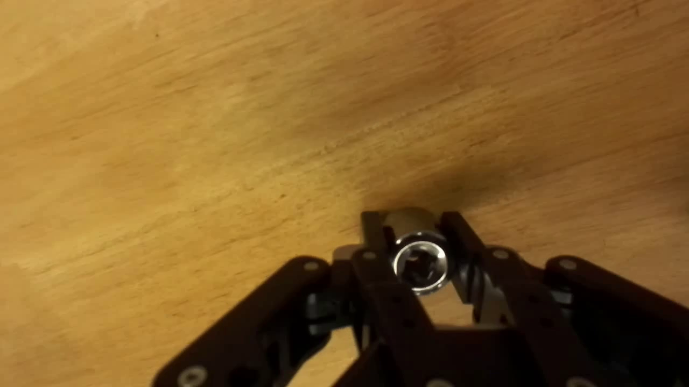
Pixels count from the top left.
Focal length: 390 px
camera range to point 253,174: 17cm
3D distance between point 369,67 and point 282,220: 8cm
depth order point 372,339 vs point 149,78 - farther: point 149,78
point 282,220 vs point 369,67 nearer: point 369,67
depth reading for point 598,202: 15cm
